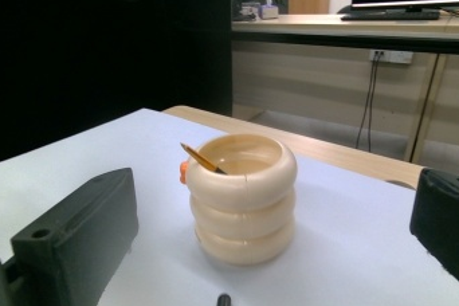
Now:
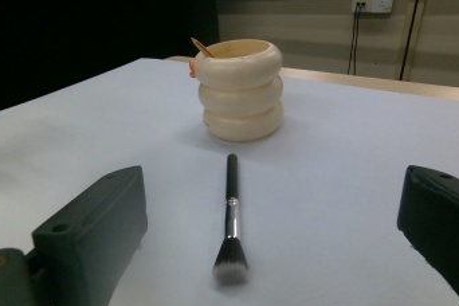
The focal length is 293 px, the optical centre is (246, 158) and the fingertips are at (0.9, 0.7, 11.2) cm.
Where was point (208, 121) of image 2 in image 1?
[200, 236]
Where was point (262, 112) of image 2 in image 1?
[267, 234]
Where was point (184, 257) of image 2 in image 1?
out of view
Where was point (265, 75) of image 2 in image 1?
[273, 196]
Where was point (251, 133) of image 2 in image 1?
[252, 257]
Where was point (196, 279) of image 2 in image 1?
out of view
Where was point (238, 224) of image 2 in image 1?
out of view
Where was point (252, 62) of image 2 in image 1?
[258, 179]
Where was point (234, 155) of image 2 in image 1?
[227, 295]
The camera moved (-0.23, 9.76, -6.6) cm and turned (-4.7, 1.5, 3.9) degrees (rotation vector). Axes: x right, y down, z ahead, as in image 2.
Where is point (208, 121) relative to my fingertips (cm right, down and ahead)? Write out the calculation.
Same point in image 1: (200, 236)
Lens distortion: small
Without the rotation = (200, 236) rotated by (4.7, -1.5, -3.9) degrees = (198, 214)
Parallax in y = 214 - 121 = 93 px
Pixels from centre = 214 - 158 = 56 px
Depth = (focal length × move down - pixels from centre × move ahead) / parallax = (293 × 9.76 - 56 × (-6.6)) / 93 = (2859.68 - (-369.6)) / 93 = 3229.28 / 93 = 34.7 cm
Right of the camera = (x - centre x) × depth / focal length = (208 - 246) × 34.7 / 293 = -4.5 cm
Down from the camera = (y - centre y) × depth / focal length = (121 - 158) × 34.7 / 293 = -4.4 cm
From the fingertips = (right, down, depth) - fingertips = (-4.5, -4.4, 34.7) - (0.9, 0.7, 11.2) = (-5.4, -5.1, 23.5) cm
If I closed now, would that point be between the fingertips? no
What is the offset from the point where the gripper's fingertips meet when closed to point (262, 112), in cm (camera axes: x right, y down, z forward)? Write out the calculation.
Same point in image 1: (267, 234)
Lens distortion: small
Without the rotation = (267, 234) rotated by (4.7, -1.5, -3.9) degrees = (263, 207)
Parallax in y = 207 - 112 = 95 px
Pixels from centre = 207 - 158 = 49 px
Depth = (focal length × move down - pixels from centre × move ahead) / parallax = (293 × 9.76 - 49 × (-6.6)) / 95 = (2859.68 - (-323.4)) / 95 = 3183.08 / 95 = 33.5 cm
Right of the camera = (x - centre x) × depth / focal length = (262 - 246) × 33.5 / 293 = 1.8 cm
Down from the camera = (y - centre y) × depth / focal length = (112 - 158) × 33.5 / 293 = -5.3 cm
From the fingertips = (right, down, depth) - fingertips = (1.8, -5.3, 33.5) - (0.9, 0.7, 11.2) = (0.9, -6.0, 22.3) cm
If I closed now, would that point be between the fingertips? no
